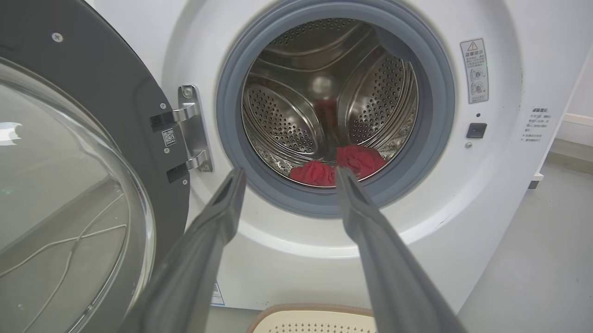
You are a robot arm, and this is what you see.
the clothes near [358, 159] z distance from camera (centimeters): 59
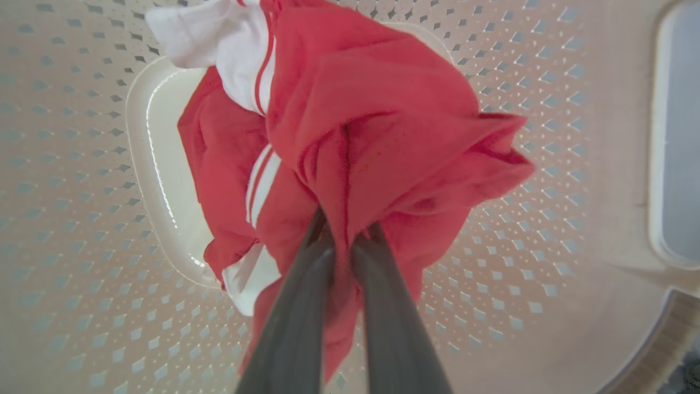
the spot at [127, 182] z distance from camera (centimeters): 19
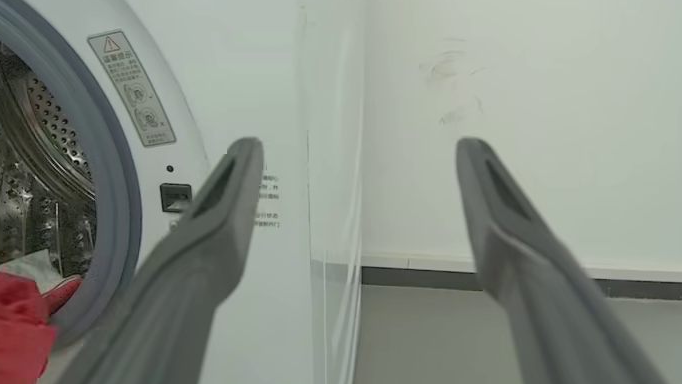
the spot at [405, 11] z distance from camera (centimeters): 86
